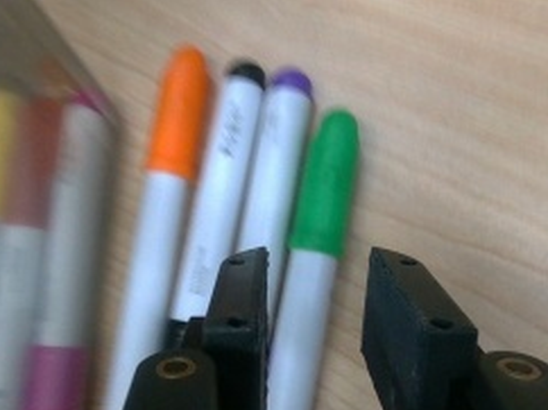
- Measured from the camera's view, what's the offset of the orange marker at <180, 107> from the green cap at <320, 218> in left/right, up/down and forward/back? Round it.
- 5 centimetres left; 4 centimetres up; 2 centimetres forward.
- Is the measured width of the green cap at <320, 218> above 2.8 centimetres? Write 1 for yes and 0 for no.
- 0
